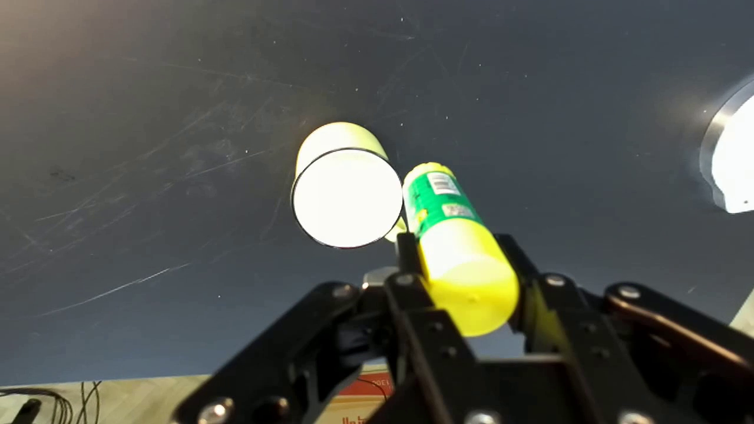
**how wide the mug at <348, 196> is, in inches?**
around 3.5 in

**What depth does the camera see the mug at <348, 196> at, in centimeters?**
around 35.8 cm

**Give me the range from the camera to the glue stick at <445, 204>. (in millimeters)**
around 170 mm

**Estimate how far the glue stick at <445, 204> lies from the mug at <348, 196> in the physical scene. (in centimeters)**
around 19.5 cm

